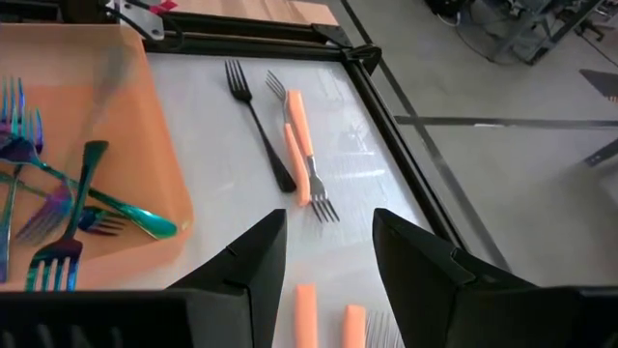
Prompt: how far away is pixel <572, 237> from the camera in this shot
(Unit: meters) Round it.
Response: 1.8

Prompt: how far away is pixel <452, 185> from the camera in this shot
(Unit: meters) Round it.
Response: 1.8

Prompt: how far away is pixel <354, 116> from the camera in this shot
(Unit: meters) Round it.
Response: 0.5

Prompt: how far away is pixel <504, 146> from the camera in this shot
(Unit: meters) Round it.
Response: 2.1

Prompt: how far away is pixel <404, 107> from the camera in this shot
(Unit: meters) Round it.
Response: 2.1

